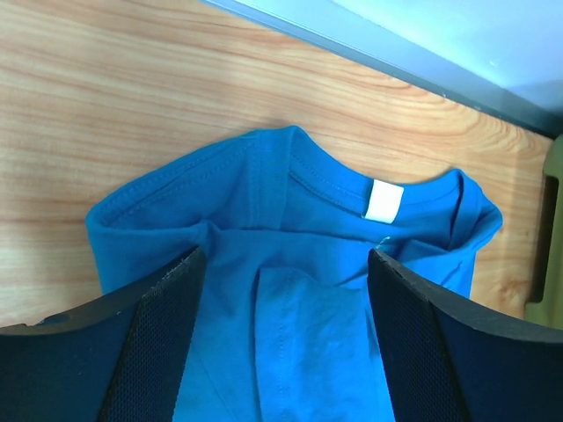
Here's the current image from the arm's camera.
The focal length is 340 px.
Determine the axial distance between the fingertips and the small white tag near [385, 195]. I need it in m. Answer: about 0.060 m
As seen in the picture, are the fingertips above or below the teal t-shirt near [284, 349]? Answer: above
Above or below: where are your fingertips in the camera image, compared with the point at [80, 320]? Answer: above
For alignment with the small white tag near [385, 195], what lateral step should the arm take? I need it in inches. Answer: right by 2.3 in
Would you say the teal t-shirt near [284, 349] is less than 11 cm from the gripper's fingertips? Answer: yep
